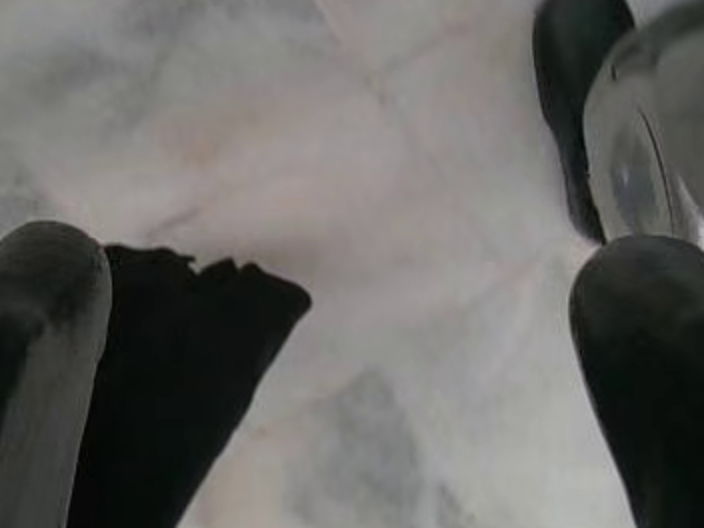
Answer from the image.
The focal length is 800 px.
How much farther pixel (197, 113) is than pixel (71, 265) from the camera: 497 mm.
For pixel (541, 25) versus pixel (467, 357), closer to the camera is pixel (541, 25).
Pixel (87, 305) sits 89 mm from the camera.
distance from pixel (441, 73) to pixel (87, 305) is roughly 506 mm
